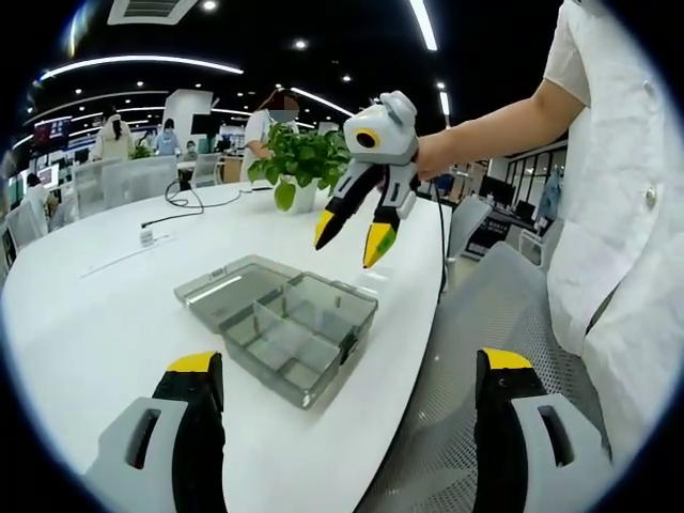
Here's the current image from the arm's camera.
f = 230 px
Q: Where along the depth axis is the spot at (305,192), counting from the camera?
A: 73.6 centimetres
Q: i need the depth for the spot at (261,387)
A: 18.9 centimetres
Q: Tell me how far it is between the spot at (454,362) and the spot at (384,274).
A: 25.8 centimetres
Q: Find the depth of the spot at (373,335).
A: 29.2 centimetres
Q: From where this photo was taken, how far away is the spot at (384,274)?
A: 46.0 centimetres
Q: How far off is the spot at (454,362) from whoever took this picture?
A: 22.4 centimetres
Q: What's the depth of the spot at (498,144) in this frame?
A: 24.5 centimetres
